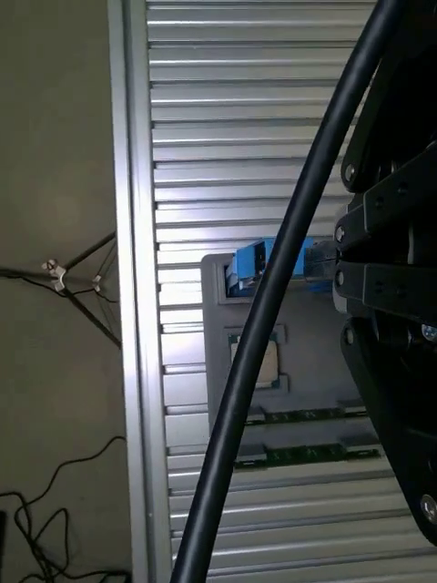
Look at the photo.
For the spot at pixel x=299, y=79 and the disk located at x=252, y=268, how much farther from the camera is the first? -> 17.5 cm
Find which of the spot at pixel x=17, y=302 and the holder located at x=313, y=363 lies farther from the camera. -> the spot at pixel x=17, y=302
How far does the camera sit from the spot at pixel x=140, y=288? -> 34.6 cm
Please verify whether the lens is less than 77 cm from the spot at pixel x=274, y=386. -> yes
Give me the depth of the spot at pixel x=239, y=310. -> 33.8 cm
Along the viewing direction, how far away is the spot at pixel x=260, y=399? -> 34.0 cm
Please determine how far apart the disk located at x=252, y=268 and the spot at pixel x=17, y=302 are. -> 122.5 cm
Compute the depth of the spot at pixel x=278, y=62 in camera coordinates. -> 35.9 cm
